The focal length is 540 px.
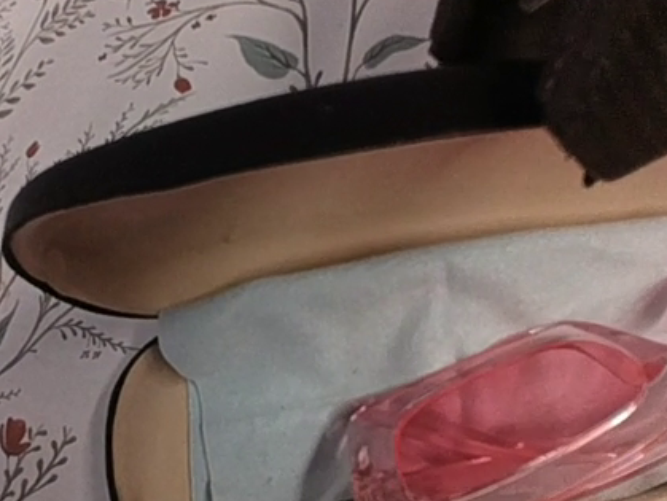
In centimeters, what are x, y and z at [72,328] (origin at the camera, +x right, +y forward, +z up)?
(-7.6, 14.5, -2.2)

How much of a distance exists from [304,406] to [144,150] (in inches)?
2.87

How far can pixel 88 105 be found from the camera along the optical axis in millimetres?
183

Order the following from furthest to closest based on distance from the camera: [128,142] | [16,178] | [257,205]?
[16,178], [257,205], [128,142]

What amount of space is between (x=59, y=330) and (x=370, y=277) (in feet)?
0.310

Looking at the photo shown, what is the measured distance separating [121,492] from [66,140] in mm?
128

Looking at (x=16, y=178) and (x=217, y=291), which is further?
(x=16, y=178)

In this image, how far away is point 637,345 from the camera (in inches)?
4.45

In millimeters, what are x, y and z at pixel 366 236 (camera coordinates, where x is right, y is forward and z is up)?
(7, 110, 3)

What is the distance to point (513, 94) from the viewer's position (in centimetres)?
6.6

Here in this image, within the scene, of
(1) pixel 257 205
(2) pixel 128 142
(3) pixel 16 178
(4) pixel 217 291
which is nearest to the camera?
(2) pixel 128 142

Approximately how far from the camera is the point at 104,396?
135mm

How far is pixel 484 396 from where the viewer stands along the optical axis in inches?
4.51

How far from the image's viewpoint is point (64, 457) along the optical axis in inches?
5.04

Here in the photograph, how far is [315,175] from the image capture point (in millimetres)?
90

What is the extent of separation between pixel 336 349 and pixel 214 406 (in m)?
0.032

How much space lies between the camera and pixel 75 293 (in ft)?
0.317

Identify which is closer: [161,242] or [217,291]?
[161,242]

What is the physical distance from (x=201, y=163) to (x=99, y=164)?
15 mm

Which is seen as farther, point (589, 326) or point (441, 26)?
point (589, 326)

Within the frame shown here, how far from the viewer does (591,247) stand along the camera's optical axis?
112mm

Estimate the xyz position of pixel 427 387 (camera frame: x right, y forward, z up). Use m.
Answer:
(0.021, 0.116, -0.030)

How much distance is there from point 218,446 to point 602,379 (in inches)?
3.55
